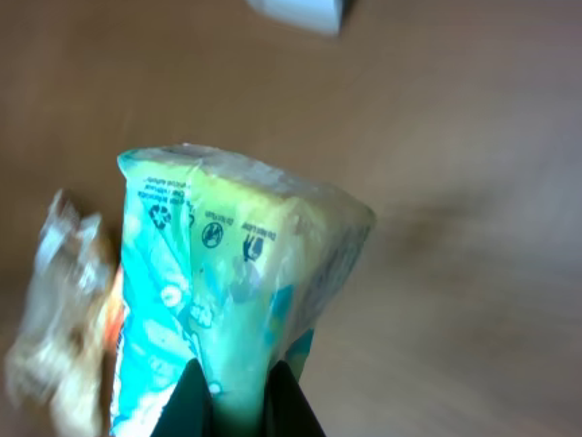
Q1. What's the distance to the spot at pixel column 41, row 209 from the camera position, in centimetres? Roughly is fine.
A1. roughly 46 cm

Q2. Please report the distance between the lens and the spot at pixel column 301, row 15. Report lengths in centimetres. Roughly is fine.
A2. roughly 35 cm

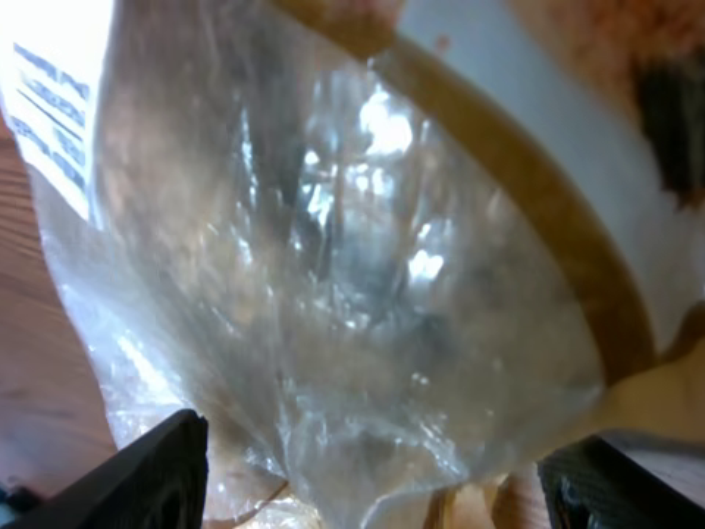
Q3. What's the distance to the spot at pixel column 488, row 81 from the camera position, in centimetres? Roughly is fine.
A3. roughly 7 cm

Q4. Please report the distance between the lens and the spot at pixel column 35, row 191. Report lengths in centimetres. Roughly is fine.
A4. roughly 15 cm

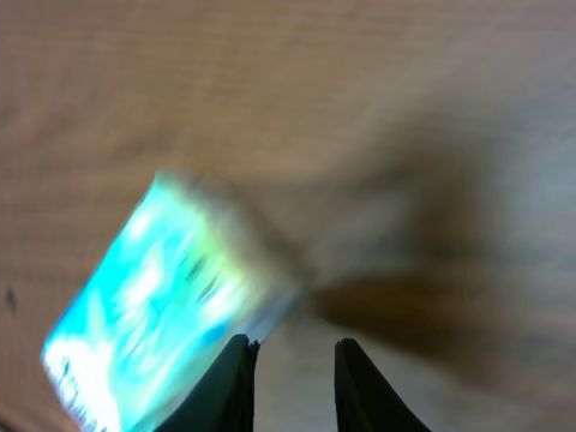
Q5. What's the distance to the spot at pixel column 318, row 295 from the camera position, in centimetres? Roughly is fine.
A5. roughly 12 cm

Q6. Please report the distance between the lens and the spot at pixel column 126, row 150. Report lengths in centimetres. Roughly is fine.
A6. roughly 14 cm

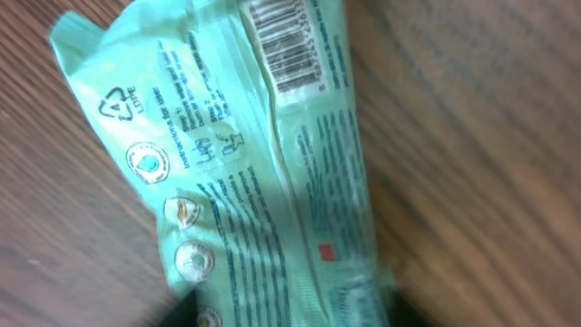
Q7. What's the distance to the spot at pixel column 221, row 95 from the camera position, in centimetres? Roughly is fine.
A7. roughly 9 cm

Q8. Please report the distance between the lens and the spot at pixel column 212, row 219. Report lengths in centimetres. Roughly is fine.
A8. roughly 9 cm

